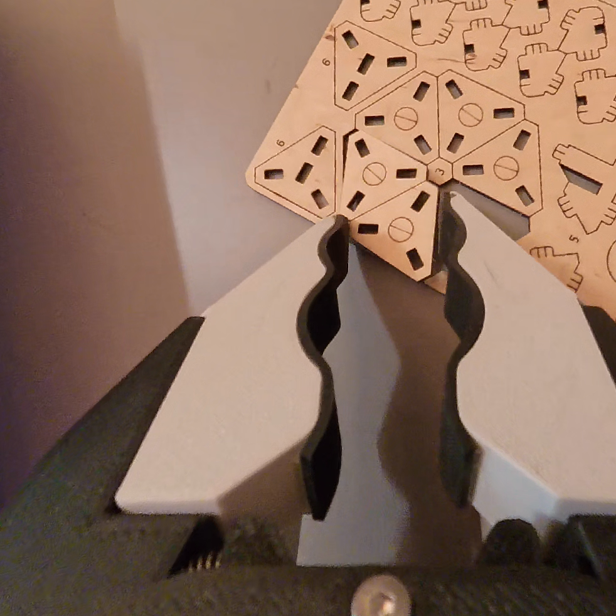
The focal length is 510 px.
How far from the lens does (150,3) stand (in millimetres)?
181

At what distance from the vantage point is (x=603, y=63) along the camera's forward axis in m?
0.136

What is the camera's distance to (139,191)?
0.181m

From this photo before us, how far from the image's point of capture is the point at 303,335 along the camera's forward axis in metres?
0.092

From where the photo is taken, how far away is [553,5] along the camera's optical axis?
0.140m

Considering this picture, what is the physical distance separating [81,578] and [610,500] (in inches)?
2.47

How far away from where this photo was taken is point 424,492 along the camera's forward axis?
6.00 inches

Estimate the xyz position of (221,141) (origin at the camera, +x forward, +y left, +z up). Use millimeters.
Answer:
(173, 28, 57)

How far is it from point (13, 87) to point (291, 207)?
114 millimetres

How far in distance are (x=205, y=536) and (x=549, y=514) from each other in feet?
0.140

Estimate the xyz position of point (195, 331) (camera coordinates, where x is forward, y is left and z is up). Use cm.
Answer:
(9.6, 1.9, -0.4)

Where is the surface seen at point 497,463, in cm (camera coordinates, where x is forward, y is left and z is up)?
(6.7, -2.6, -2.1)

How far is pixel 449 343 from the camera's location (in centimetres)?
15.1

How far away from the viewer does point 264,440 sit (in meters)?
0.075

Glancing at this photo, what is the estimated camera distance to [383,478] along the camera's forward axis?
0.512ft
